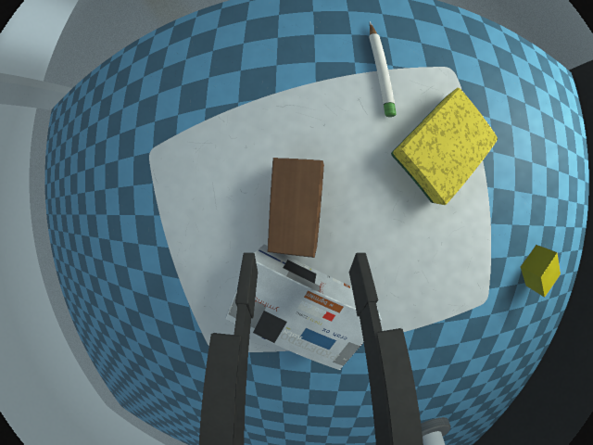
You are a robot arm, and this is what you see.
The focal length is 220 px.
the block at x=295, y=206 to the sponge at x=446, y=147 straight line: 13 cm
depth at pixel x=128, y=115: 21 cm
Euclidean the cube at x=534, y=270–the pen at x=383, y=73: 28 cm
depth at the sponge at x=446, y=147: 14 cm
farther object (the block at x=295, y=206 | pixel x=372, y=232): pixel x=372, y=232
